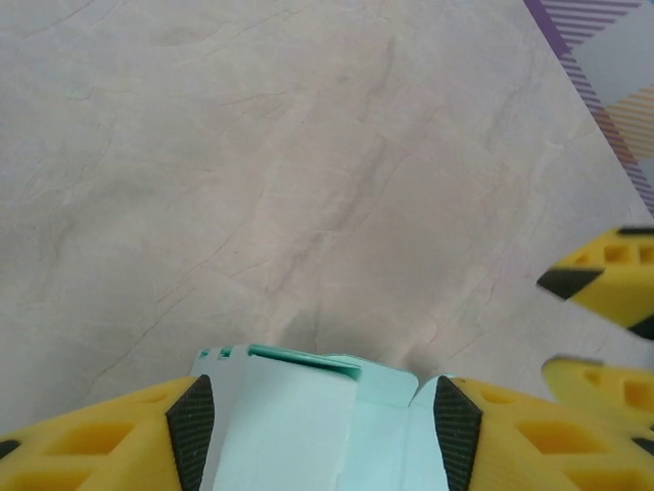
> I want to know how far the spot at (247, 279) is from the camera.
9.1 inches
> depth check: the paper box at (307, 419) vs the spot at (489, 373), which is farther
the spot at (489, 373)
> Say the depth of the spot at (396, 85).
12.9 inches
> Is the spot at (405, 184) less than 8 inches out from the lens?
no
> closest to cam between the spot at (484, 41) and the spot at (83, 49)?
the spot at (83, 49)
